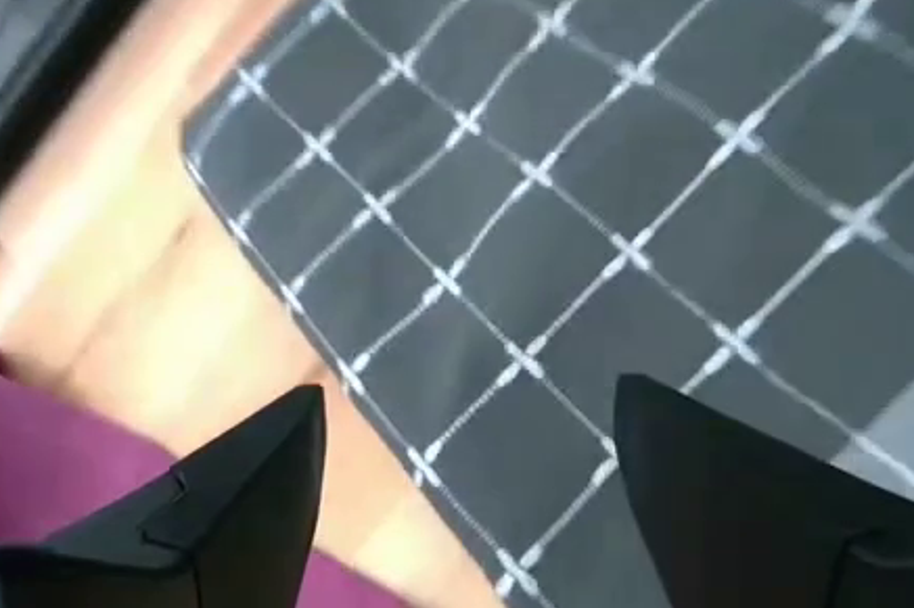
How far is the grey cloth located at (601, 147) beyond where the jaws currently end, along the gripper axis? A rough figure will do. 0.08 metres
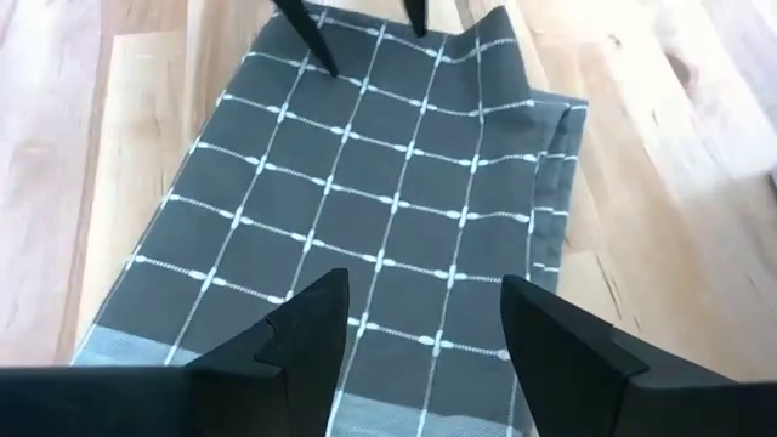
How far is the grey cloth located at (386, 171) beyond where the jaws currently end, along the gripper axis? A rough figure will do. 0.11 metres
